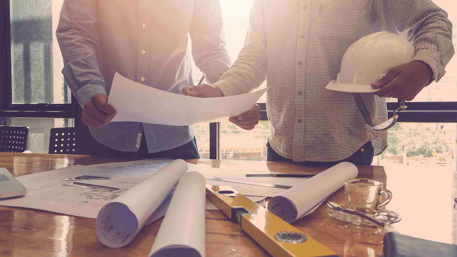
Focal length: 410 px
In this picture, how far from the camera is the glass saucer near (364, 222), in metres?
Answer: about 0.756 metres
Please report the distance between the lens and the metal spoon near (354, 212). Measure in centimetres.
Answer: about 74.7 centimetres
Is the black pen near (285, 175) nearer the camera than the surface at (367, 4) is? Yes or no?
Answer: yes
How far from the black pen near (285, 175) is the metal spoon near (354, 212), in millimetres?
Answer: about 411 millimetres
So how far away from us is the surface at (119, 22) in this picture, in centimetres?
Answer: about 161.8 centimetres
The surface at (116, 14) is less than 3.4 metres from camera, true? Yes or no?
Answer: yes
